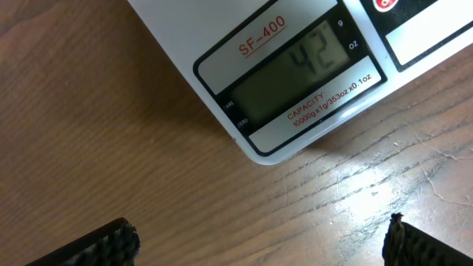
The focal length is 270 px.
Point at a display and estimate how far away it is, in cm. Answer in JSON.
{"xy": [315, 57], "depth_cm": 11.3}
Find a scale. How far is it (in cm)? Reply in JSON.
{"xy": [288, 62], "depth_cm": 11.4}
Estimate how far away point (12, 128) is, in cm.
16.6
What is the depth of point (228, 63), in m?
0.116
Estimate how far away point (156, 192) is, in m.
0.164
